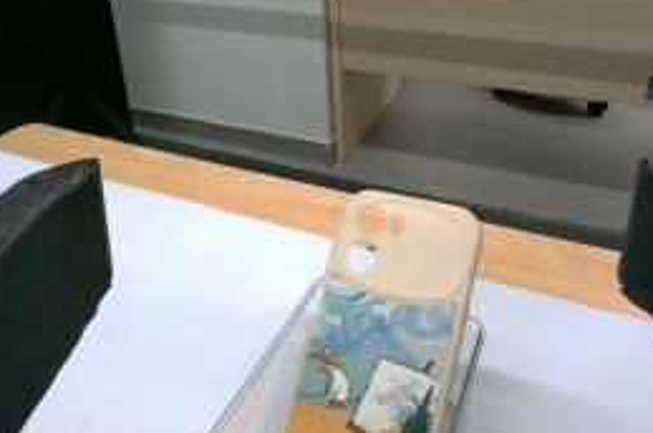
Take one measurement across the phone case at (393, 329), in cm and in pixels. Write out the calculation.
Actual size ≈ 7.7 cm
Edges: (316, 312), (456, 343)
Size in pixels = sqrt((456 - 316)^2 + (343 - 312)^2) = 143 px
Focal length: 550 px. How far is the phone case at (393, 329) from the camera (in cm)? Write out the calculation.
Depth = focal length * actual size / size in pixels = 550 * 7.7 / 143 = 29.6 cm
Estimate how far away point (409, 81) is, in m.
2.306
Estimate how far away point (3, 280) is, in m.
0.065
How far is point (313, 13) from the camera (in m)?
1.538
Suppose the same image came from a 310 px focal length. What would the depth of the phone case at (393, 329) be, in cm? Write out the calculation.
Depth = focal length * actual size / size in pixels = 310 * 7.7 / 143 = 16.7 cm
